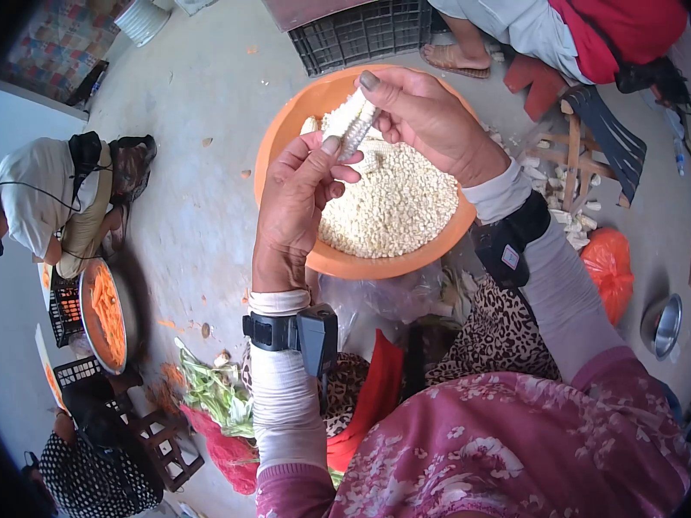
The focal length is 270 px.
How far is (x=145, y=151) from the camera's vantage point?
87.2 cm

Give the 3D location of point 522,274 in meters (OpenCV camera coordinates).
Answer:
(0.160, 0.015, 0.201)

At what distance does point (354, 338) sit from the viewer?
28.78 inches

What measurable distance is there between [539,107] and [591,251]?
1.554ft

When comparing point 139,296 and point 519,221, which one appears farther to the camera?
point 139,296

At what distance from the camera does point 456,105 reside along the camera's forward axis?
17.0 cm

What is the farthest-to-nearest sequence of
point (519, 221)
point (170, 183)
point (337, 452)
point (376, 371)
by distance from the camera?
point (170, 183)
point (376, 371)
point (337, 452)
point (519, 221)

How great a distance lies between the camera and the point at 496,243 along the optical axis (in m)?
0.18

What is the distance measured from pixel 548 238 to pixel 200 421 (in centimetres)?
120.8

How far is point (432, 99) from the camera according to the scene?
0.561ft

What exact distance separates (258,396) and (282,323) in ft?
0.31

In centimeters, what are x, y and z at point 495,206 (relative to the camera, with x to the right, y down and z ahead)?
(12.9, -4.6, 20.1)

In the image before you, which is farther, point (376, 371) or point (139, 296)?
point (139, 296)

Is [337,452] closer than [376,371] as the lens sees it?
Yes

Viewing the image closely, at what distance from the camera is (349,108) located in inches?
8.14

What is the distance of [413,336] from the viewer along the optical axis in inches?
24.89

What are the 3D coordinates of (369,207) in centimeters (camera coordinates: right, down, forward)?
(5.2, -11.6, 58.8)

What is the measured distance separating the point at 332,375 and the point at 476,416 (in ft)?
0.74

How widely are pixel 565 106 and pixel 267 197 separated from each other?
55.6cm

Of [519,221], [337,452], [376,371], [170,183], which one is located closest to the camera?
[519,221]

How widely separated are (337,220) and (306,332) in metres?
0.42

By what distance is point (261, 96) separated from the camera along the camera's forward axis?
2.528 feet

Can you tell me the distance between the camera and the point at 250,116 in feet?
2.56
